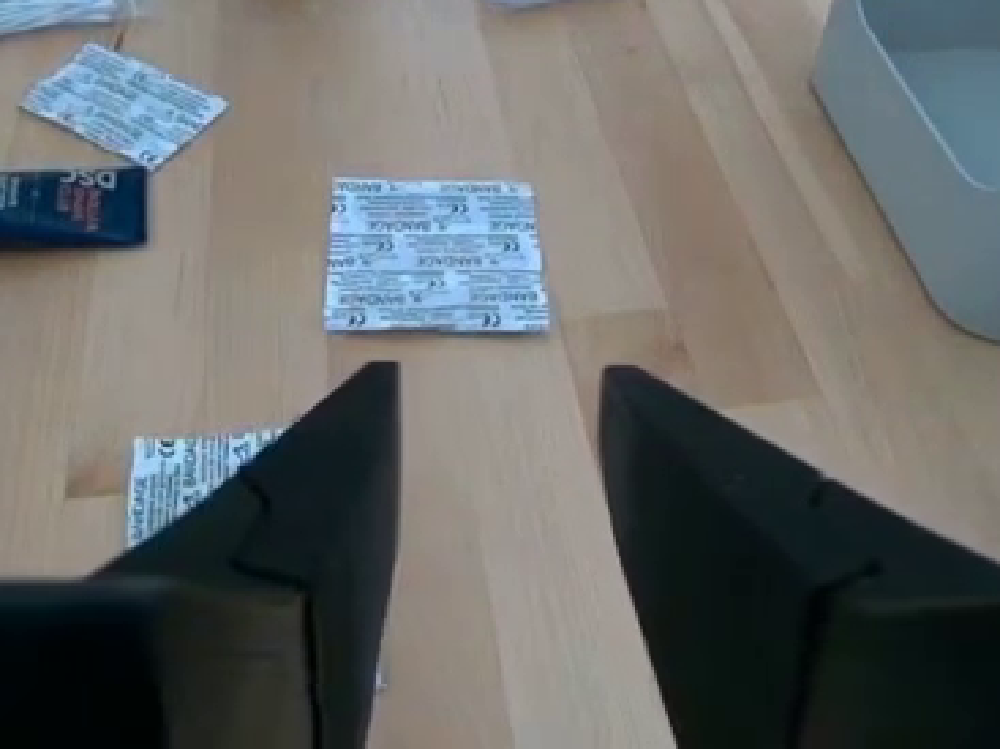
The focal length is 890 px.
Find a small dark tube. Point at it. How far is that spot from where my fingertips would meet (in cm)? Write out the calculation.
Where the fingertips would meet: at (510, 408), depth ≈ 10.9 cm
Small dark tube: at (4, 208), depth ≈ 36.5 cm
Forward = object depth - fingertip depth = 36.5 - 10.9 = 25.6 cm
Right of the fingertips ≈ -18.4 cm
Down from the fingertips ≈ -3.9 cm
Straight-line distance = √(forward² + right² + down²) = √(25.6² + (-18.4)² + (-3.9)²) = 31.8 cm
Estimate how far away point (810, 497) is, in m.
0.072
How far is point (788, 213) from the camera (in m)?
0.397
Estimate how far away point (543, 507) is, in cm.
30.7
